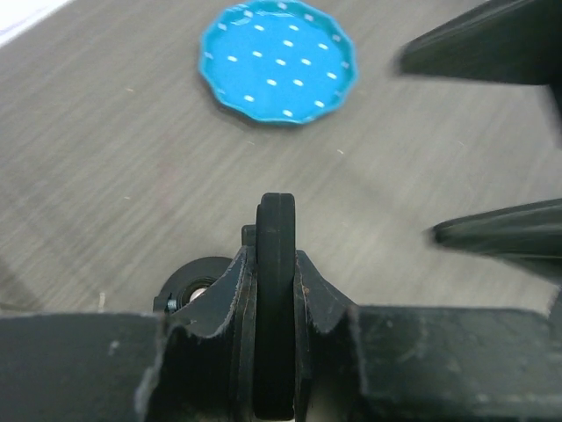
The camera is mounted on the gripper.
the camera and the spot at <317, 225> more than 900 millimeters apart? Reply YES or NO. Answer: NO
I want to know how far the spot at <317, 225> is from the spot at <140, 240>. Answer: Approx. 19.0 centimeters
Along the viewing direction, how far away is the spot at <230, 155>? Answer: Approx. 40.3 centimeters
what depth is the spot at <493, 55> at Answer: Approx. 13.8 centimeters
